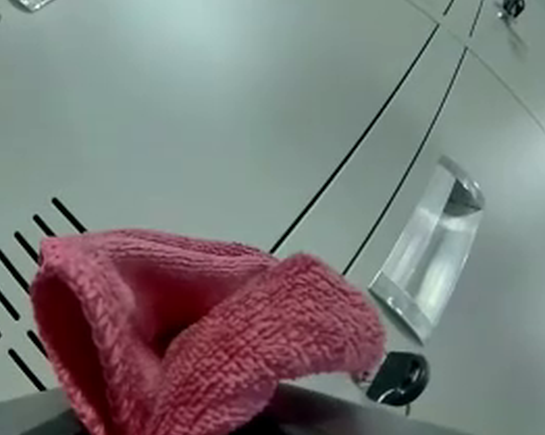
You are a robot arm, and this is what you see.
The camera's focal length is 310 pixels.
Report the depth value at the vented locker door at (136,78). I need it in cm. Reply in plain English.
About 14.5 cm.
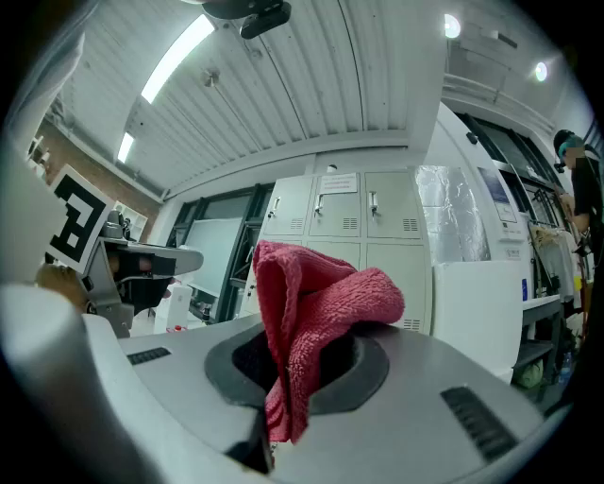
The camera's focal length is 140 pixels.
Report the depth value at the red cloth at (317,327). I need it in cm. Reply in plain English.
About 6.7 cm.
